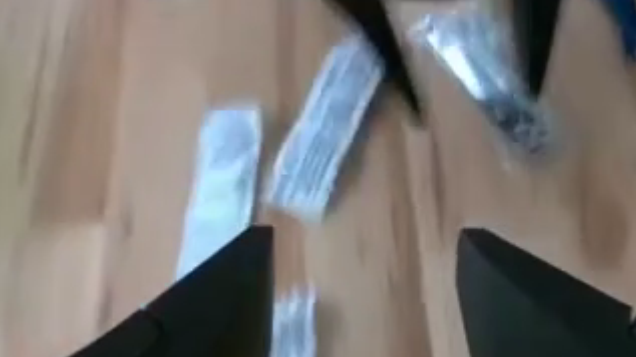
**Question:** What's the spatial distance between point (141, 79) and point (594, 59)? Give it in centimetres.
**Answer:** Somewhere around 20.1 cm.

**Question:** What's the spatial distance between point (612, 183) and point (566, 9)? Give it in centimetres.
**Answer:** Somewhere around 8.0 cm.

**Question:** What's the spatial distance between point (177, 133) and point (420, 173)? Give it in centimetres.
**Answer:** Somewhere around 11.0 cm.

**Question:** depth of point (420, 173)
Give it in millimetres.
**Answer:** 258 mm.

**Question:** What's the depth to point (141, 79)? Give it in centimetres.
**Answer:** Point (141, 79) sits about 30.7 cm away.

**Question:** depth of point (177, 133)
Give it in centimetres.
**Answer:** About 29.1 cm.

